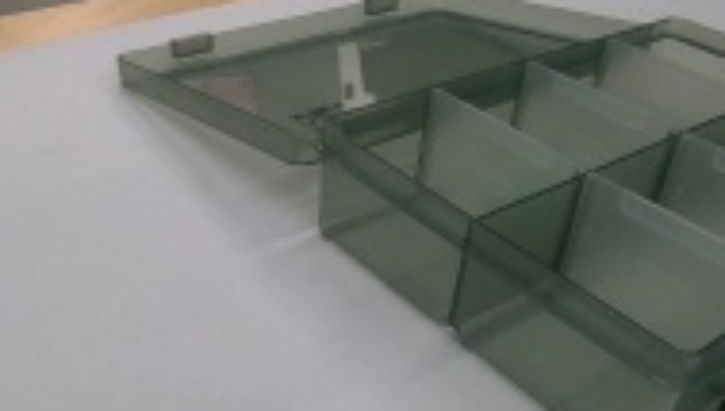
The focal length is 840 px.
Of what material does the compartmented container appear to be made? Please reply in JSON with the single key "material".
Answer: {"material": "plastic"}
Tell me which of pixel (680, 332) and pixel (611, 347) sits nearer to the lens.
Answer: Pixel (611, 347).
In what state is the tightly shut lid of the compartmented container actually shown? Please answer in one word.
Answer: Open
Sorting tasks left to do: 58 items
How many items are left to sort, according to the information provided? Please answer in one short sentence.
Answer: There are 58 items left to sort.
Estimate the camera's range to the box at (646, 224). (Unit: centimetres)
Answer: About 24 cm.
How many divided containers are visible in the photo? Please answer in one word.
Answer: One
